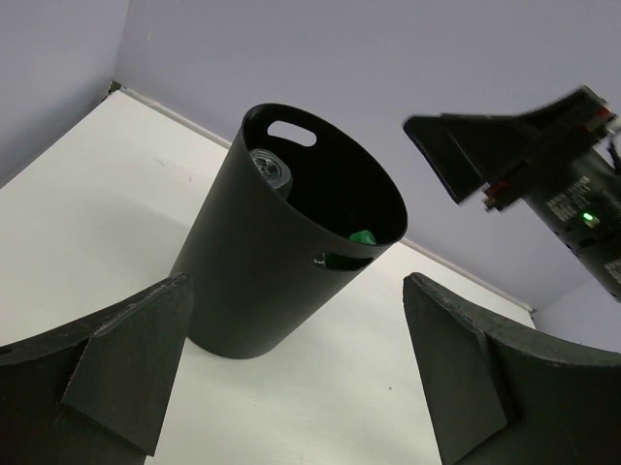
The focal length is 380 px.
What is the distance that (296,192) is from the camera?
19.47 inches

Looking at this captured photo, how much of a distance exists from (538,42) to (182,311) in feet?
2.421

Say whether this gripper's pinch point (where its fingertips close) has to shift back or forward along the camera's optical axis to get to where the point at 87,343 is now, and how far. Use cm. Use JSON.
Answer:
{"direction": "back", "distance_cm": 6.6}

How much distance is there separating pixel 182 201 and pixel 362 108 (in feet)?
1.246

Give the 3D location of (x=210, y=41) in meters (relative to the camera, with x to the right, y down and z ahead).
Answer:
(-0.182, -0.348, 0.665)

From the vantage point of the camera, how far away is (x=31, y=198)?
18.02 inches

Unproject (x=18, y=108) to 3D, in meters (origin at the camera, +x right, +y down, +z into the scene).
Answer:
(-0.357, -0.158, 0.456)

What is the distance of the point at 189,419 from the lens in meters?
0.391

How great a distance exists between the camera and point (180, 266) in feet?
1.451

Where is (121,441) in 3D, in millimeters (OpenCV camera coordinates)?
(-49, 52, 96)

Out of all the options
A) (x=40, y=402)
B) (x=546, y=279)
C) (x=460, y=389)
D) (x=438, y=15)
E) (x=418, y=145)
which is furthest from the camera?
(x=546, y=279)

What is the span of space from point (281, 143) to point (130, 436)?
38.6cm

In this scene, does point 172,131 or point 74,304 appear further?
point 172,131

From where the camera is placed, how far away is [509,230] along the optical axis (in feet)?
2.959

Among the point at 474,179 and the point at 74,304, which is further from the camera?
the point at 74,304

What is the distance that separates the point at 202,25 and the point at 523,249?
869 millimetres

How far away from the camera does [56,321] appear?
0.384 metres

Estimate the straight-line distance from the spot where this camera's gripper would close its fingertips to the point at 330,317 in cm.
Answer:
46.5

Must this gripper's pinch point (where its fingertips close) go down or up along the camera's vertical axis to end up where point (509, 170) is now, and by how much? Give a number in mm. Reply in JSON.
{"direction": "up", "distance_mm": 62}

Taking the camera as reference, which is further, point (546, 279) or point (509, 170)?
point (546, 279)

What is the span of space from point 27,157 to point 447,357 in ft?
2.071

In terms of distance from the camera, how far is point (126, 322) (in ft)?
0.325

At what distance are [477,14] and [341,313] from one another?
0.534 metres

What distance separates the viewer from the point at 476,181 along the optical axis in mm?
266

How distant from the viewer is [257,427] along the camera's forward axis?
42.3cm

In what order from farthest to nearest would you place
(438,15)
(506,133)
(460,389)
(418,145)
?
1. (438,15)
2. (418,145)
3. (506,133)
4. (460,389)

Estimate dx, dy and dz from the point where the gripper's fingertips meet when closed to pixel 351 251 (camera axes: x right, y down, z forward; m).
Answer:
(0.039, -0.005, 0.181)
